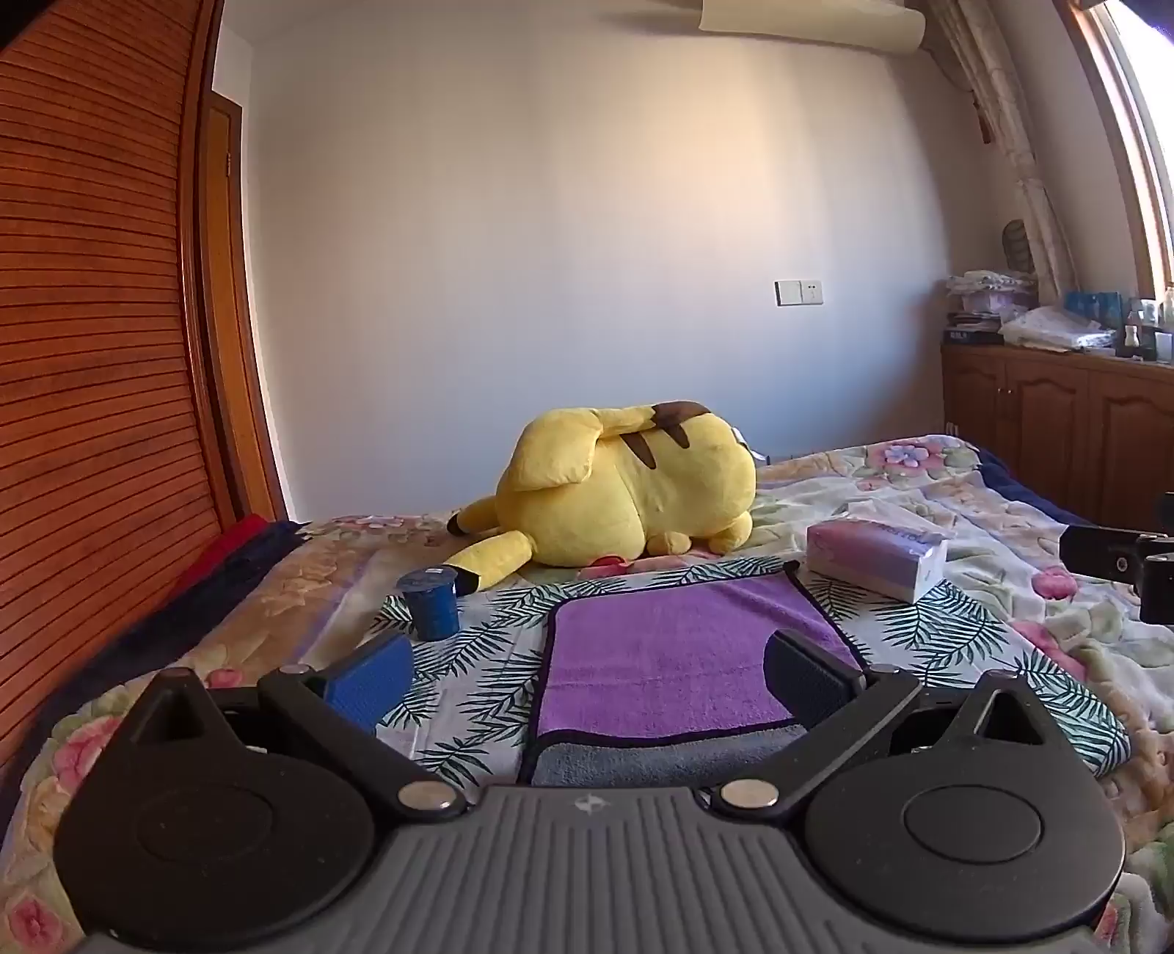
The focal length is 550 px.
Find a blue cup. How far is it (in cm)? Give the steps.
Location: (430, 602)
Opposite edges: (425, 569), (434, 641)
Span in the image = √((434 - 425)² + (641 - 569)²) = 73 px
Physical span ≈ 7.7 cm
Depth = focal length × physical span / span in the image = 550 × 7.7 / 73 = 58.0 cm
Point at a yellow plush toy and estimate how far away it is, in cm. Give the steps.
Location: (624, 492)
Opposite edges: (594, 408), (609, 562)
Span in the image = √((609 - 594)² + (562 - 408)²) = 155 px
Physical span ≈ 21.8 cm
Depth = focal length × physical span / span in the image = 550 × 21.8 / 155 = 77.4 cm
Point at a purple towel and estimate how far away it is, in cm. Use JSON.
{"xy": [665, 654], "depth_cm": 47.8}
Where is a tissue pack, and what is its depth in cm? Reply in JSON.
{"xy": [877, 555], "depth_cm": 51.9}
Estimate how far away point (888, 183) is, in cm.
148.1
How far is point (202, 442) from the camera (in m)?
0.747
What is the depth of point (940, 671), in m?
0.378
